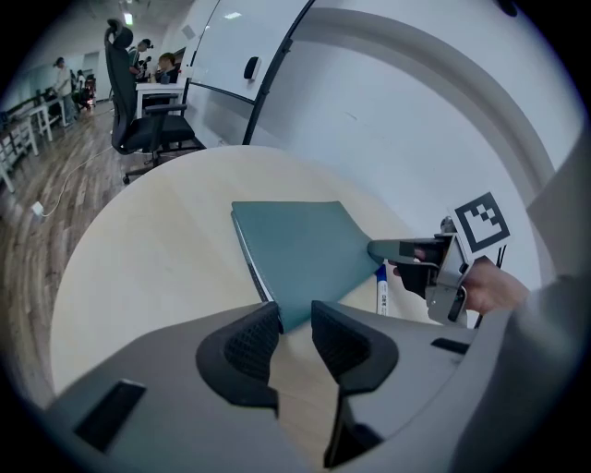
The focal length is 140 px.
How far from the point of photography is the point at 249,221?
171mm

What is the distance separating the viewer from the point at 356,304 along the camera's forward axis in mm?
172

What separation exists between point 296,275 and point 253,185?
0.581 ft

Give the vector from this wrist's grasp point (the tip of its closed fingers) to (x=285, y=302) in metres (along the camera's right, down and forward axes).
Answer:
(-0.017, 0.015, 0.023)

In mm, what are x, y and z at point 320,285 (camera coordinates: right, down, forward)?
(30, 59, 155)

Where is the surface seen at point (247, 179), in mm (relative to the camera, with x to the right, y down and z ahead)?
(-89, -102, 240)

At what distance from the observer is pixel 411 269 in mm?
162

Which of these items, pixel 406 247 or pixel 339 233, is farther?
pixel 339 233

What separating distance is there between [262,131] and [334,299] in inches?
46.87

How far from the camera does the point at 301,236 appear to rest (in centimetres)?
19.1

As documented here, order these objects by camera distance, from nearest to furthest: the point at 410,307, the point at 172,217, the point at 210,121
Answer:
the point at 172,217
the point at 410,307
the point at 210,121

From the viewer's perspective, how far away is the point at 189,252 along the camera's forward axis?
0.403ft

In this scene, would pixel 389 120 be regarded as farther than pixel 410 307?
Yes

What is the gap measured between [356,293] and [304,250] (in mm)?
101

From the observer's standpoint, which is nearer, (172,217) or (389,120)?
(172,217)

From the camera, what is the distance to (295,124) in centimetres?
75.9

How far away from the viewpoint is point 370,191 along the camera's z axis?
0.673 metres

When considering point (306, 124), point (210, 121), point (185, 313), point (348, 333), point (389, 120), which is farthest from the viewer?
point (210, 121)

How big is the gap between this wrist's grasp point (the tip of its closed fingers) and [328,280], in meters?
0.061

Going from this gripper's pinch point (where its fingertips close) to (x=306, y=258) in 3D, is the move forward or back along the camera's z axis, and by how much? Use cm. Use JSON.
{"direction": "forward", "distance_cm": 5.9}

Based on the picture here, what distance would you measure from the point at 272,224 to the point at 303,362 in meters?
0.160

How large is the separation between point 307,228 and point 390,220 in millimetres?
465

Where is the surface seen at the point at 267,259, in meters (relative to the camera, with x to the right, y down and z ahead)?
(-0.030, 0.027, 0.150)

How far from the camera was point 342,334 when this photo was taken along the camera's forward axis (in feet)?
0.232

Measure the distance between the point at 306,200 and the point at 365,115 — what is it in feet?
2.239

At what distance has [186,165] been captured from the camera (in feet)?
0.646

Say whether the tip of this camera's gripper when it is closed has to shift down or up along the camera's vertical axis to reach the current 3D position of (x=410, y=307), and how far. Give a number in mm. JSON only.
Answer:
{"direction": "down", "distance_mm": 95}
